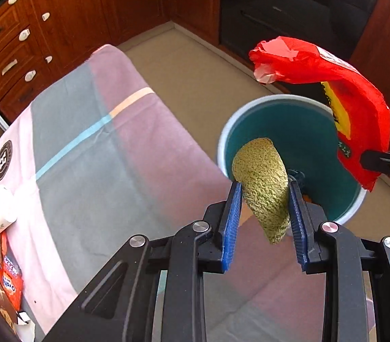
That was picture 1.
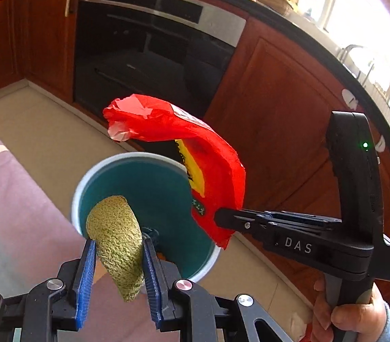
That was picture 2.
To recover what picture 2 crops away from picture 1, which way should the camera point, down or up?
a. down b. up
a.
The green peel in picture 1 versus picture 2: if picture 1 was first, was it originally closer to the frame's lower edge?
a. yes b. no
b.
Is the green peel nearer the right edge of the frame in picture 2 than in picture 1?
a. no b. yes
a.
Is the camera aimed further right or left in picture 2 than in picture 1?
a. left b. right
b.
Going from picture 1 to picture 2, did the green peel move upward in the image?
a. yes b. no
b.
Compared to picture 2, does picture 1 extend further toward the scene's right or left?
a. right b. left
b.
